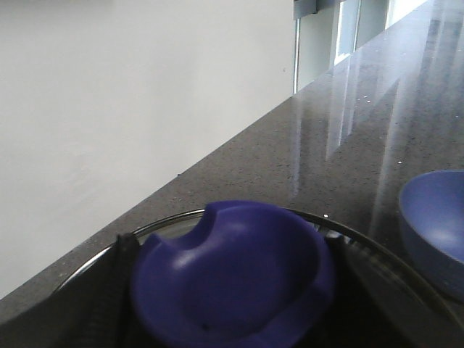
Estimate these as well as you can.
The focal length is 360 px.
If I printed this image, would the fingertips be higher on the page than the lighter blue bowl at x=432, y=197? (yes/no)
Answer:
No.
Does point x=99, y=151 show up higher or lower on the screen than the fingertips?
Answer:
In the image, point x=99, y=151 appears higher than the fingertips.
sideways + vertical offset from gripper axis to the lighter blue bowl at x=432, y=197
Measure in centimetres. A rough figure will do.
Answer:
It's 21 centimetres to the right and 9 centimetres down.
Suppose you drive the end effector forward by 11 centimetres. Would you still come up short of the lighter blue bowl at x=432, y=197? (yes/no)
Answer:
Yes
